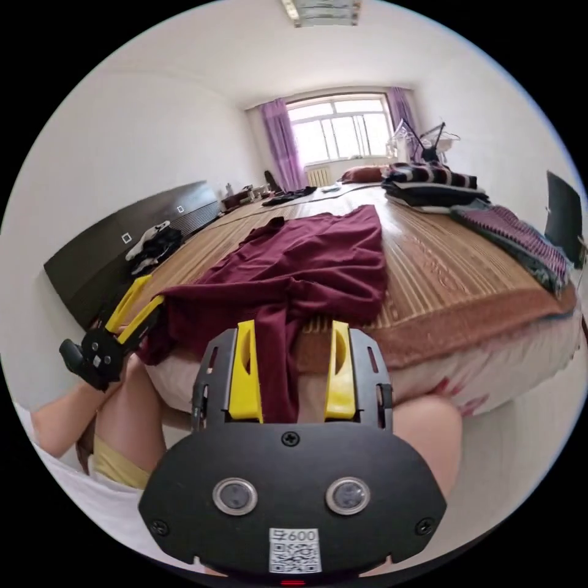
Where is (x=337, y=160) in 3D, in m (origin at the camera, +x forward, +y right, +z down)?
(3.824, 1.221, -3.942)

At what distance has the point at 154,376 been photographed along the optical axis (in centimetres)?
36.1

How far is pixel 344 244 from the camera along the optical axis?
0.495 m

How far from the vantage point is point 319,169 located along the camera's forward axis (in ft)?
13.440

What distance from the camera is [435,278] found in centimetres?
27.9

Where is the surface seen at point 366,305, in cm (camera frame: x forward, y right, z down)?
(30.2, 13.3, 1.0)

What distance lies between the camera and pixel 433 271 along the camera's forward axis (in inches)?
11.58

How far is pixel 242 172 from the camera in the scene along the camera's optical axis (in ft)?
10.582

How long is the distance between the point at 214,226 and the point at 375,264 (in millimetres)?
1724

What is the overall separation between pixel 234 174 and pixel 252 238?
11.220 ft

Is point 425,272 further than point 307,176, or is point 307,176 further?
point 307,176

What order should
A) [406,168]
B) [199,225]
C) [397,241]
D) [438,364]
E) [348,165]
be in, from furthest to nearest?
[348,165], [199,225], [406,168], [397,241], [438,364]

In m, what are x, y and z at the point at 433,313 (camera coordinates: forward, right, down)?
(0.233, 0.233, 0.023)

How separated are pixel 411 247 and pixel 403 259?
0.061m

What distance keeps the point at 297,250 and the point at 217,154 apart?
358.0cm

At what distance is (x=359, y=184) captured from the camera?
1379 mm

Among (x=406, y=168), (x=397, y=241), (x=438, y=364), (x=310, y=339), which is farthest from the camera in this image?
(x=406, y=168)

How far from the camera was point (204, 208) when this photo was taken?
7.504ft

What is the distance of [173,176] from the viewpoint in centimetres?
166.8

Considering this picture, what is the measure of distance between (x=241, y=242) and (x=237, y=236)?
0.190 metres

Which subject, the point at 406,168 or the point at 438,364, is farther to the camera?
the point at 406,168

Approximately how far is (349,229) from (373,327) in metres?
0.376

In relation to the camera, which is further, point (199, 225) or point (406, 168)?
point (199, 225)
